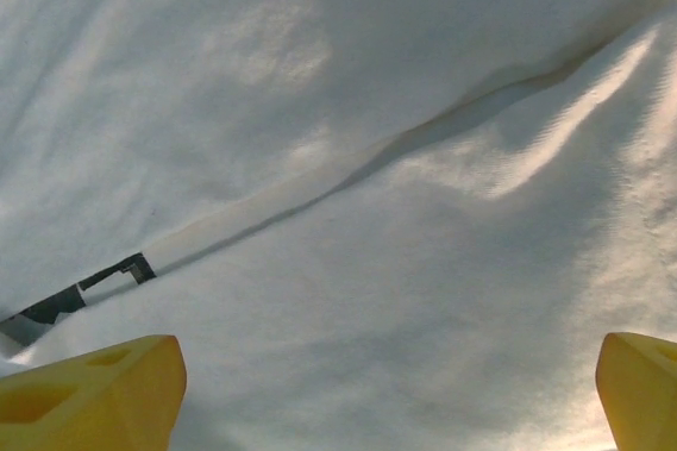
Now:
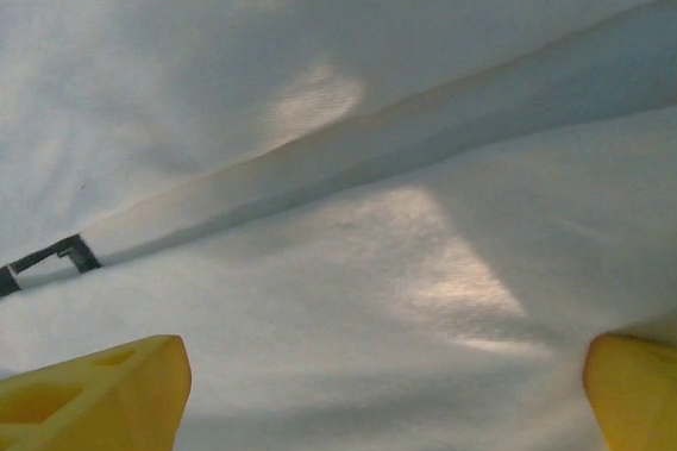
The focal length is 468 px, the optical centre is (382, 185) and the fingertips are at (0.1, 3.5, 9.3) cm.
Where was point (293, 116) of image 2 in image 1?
[306, 157]
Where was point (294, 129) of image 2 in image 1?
[306, 165]
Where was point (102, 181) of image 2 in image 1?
[167, 209]
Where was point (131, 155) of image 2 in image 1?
[191, 189]
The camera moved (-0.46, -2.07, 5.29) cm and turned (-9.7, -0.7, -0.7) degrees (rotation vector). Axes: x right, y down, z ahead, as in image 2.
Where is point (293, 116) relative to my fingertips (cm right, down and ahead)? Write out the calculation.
Match in image 1: (306, 157)
Lens distortion: small
With the camera's turn undone = (306, 157) rotated by (9.7, 0.7, 0.7) degrees = (311, 75)
Shift in y = 75 - 116 = -41 px
Pixels from centre = 75 - 185 = -110 px
Depth = (focal length * move down - pixels from centre * move ahead) / shift = (468 * (-2.07) - (-110) * 5.29) / (-41) = (-968.76 - (-581.9)) / (-41) = -386.86 / (-41) = 9.4 cm
Right of the camera = (x - centre x) * depth / focal length = (293 - 382) * 9.4 / 468 = -1.8 cm
Down from the camera = (y - centre y) * depth / focal length = (116 - 185) * 9.4 / 468 = -1.4 cm
From the fingertips = (right, down, depth) - fingertips = (-1.8, -1.4, 9.4) - (0.1, 3.5, 9.3) = (-1.9, -4.9, 0.1) cm
Is that point where the fingertips would close? no
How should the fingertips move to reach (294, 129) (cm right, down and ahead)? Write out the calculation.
Match in image 1: (306, 165)
Lens distortion: small
With the camera's turn undone = (306, 165) rotated by (9.7, 0.7, 0.7) degrees = (311, 83)
Shift in y = 83 - 129 = -46 px
Pixels from centre = 83 - 185 = -102 px
Depth = (focal length * move down - pixels from centre * move ahead) / shift = (468 * (-2.07) - (-102) * 5.29) / (-46) = (-968.76 - (-539.58)) / (-46) = -429.18 / (-46) = 9.3 cm
Right of the camera = (x - centre x) * depth / focal length = (294 - 382) * 9.3 / 468 = -1.7 cm
Down from the camera = (y - centre y) * depth / focal length = (129 - 185) * 9.3 / 468 = -1.1 cm
From the fingertips = (right, down, depth) - fingertips = (-1.7, -1.1, 9.3) - (0.1, 3.5, 9.3) = (-1.8, -4.6, 0.0) cm
Is that point where the fingertips would close? no
